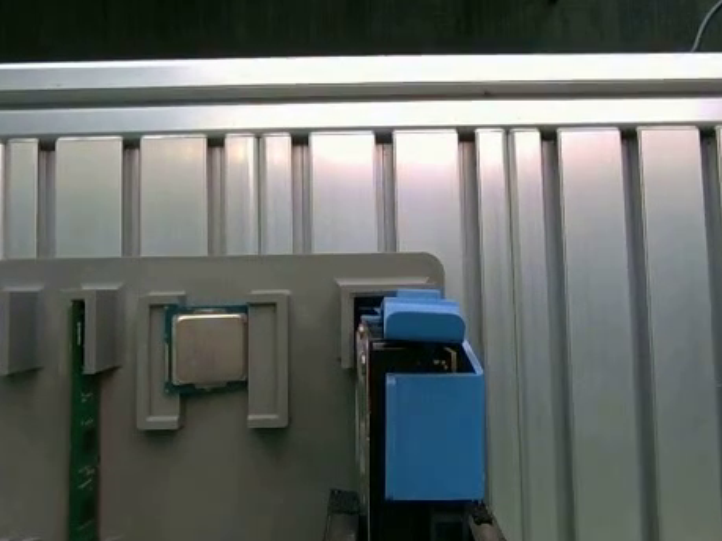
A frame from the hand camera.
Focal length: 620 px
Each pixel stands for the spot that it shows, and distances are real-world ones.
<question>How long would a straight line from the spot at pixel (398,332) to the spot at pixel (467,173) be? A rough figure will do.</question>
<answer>7 in</answer>
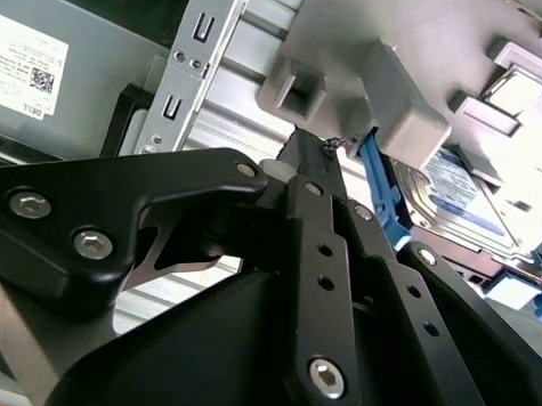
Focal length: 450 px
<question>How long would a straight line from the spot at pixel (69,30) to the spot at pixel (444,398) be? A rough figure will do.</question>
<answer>8 in</answer>
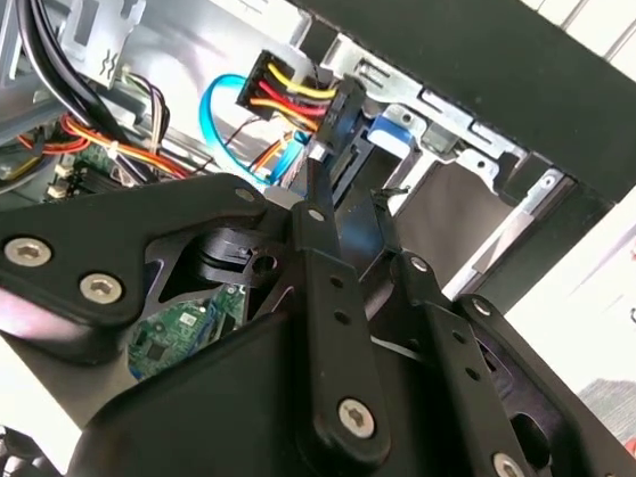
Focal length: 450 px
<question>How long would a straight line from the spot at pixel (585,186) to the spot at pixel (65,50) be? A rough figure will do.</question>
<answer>11 in</answer>
